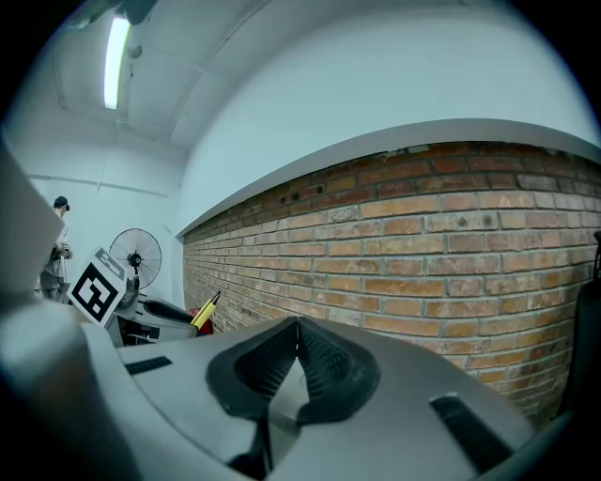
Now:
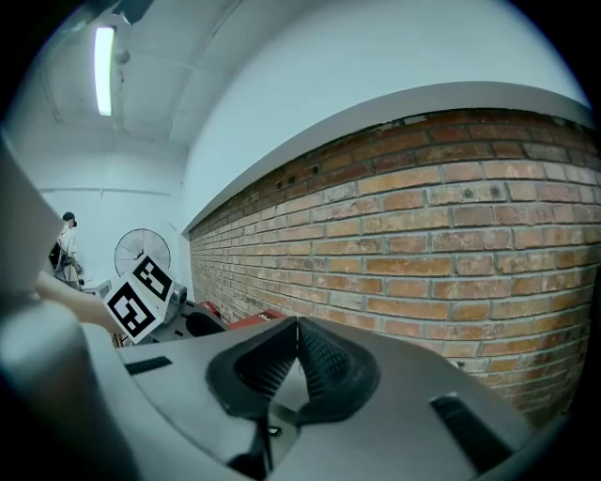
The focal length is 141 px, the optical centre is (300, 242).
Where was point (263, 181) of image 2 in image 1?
[266, 194]
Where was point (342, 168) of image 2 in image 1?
[346, 190]
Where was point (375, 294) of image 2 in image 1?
[372, 312]
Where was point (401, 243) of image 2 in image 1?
[398, 266]
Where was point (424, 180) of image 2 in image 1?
[423, 208]
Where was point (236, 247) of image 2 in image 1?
[233, 257]
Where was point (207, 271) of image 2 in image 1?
[200, 278]
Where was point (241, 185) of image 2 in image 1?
[244, 196]
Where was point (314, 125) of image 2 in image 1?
[324, 148]
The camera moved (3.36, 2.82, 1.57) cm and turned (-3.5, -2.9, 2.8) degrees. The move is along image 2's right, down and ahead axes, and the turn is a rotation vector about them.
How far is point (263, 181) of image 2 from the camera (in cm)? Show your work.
In image 1: (266, 194)
Lens distortion: small
Corrected for the turn = (266, 194) rotated by (3.5, 2.9, -2.8) degrees = (270, 186)
Shift in x = 270 - 263 = 7 px, too small to triangulate
Estimated depth ≈ 68.1 cm
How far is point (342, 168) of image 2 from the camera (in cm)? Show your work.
In image 1: (346, 190)
Lens distortion: too large to triangulate
Estimated depth ≈ 42.3 cm
